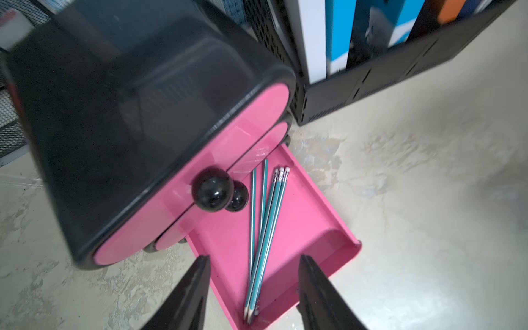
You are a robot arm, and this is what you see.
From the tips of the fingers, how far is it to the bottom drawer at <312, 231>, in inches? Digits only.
7.0

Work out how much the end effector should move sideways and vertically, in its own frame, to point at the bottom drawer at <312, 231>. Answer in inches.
2.9 to the right, 4.1 down

